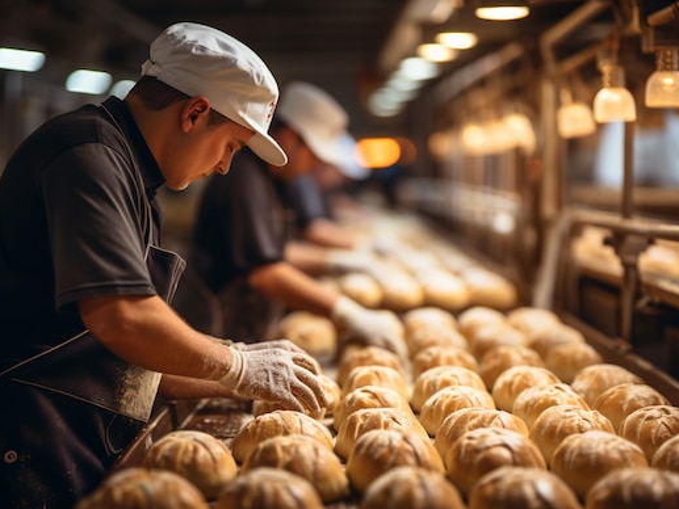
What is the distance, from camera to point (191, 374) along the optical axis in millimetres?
2093

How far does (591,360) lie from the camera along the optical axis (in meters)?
3.11

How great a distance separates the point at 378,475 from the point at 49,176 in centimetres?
108

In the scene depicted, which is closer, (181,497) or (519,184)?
(181,497)

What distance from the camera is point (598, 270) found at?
383cm

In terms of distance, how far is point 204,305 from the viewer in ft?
14.1

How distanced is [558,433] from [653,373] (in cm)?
81

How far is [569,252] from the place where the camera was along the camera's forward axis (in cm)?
429

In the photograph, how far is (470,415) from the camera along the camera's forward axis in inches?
88.3

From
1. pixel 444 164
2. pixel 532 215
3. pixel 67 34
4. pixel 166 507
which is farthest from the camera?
pixel 444 164

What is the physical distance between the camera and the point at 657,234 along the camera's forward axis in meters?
2.72

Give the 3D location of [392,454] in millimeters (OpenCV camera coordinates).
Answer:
(128, 487, 1940)

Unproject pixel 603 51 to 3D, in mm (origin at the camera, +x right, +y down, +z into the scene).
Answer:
(1050, -807, 3171)

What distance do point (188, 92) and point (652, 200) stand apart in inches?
203

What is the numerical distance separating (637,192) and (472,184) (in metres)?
2.53

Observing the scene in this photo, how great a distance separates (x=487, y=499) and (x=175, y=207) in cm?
1086

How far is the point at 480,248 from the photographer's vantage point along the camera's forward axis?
8.01 metres

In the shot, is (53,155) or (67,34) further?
(67,34)

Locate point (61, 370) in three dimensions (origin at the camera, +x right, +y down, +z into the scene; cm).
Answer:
(-75, 31, 218)

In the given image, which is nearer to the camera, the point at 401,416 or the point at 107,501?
the point at 107,501

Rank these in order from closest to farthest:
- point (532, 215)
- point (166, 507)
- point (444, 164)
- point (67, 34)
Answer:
1. point (166, 507)
2. point (532, 215)
3. point (67, 34)
4. point (444, 164)

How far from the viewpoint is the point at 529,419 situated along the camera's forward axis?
2.45 meters

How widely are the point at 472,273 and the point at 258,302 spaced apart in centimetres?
168
